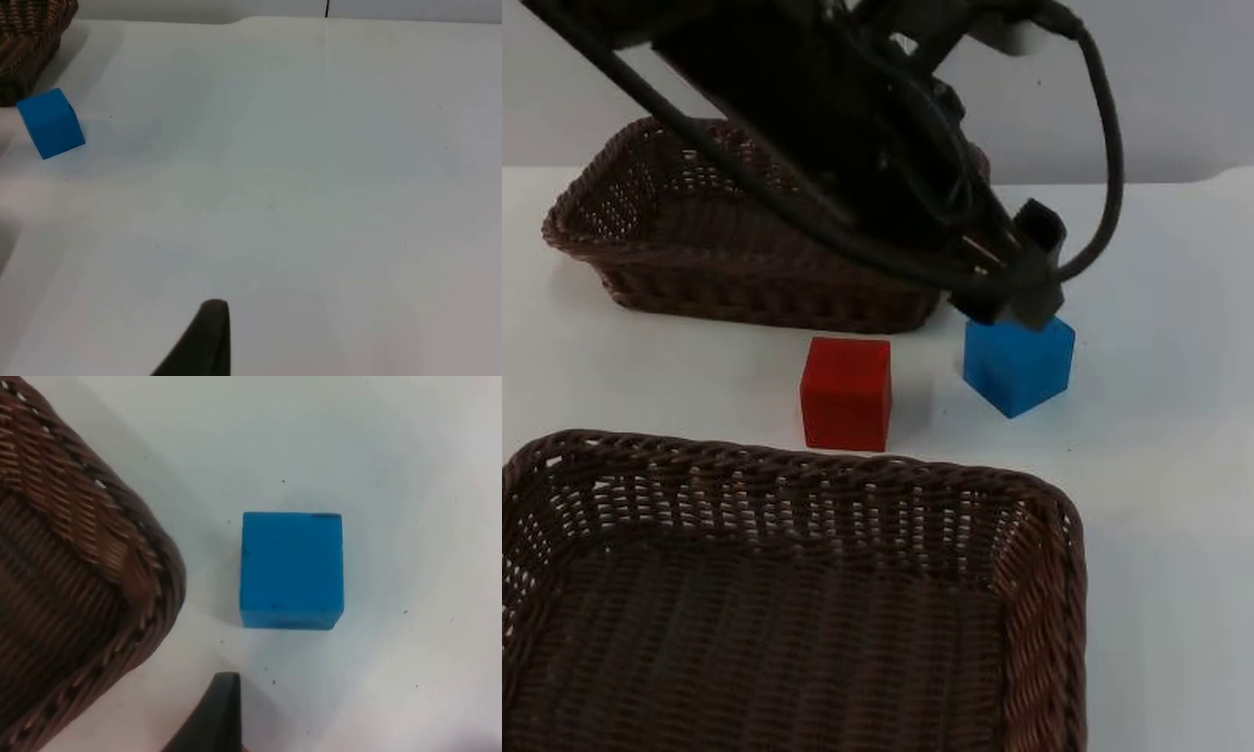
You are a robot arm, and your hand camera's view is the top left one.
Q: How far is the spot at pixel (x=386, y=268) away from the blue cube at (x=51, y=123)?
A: around 37.1 cm
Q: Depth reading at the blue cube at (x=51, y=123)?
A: around 50.9 cm
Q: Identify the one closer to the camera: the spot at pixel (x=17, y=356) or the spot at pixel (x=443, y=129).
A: the spot at pixel (x=17, y=356)
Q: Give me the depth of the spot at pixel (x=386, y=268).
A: around 44.3 cm
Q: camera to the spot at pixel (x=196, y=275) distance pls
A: around 43.8 cm
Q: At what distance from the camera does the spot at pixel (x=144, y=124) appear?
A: around 57.3 cm
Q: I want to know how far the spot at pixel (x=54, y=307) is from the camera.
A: around 41.8 cm
